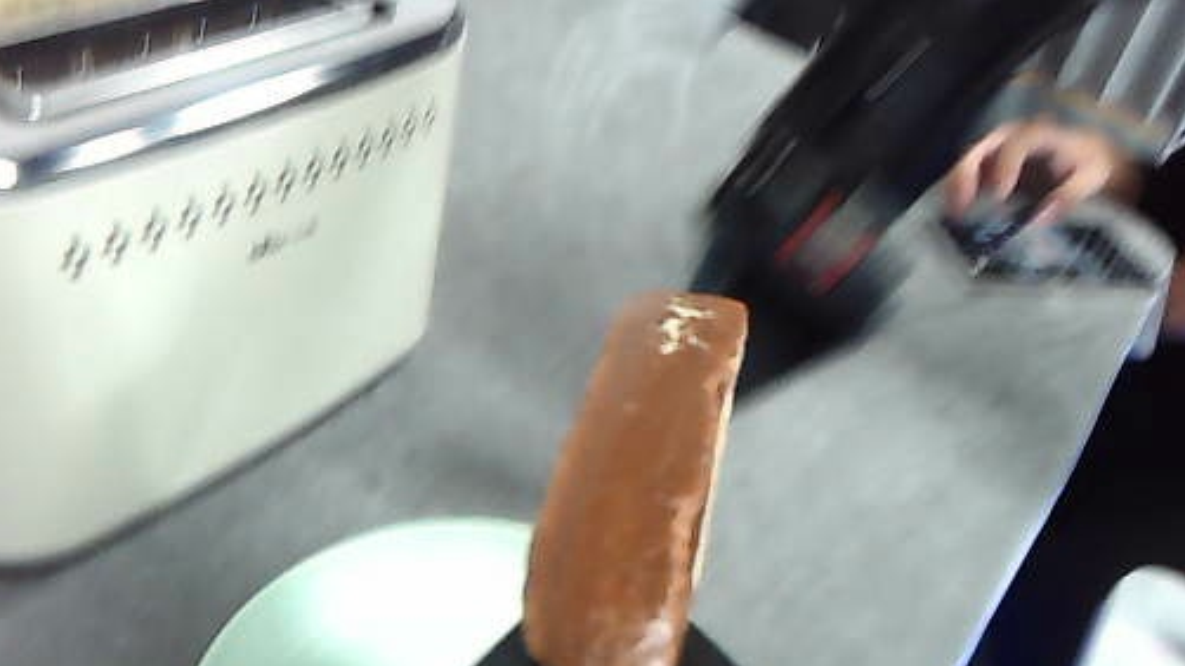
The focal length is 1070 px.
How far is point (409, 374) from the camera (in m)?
0.541
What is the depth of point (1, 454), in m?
0.361
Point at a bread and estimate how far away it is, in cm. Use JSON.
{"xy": [631, 530], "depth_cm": 10.4}
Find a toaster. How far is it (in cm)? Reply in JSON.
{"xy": [116, 246], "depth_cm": 33.6}
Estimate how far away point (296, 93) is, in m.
0.365
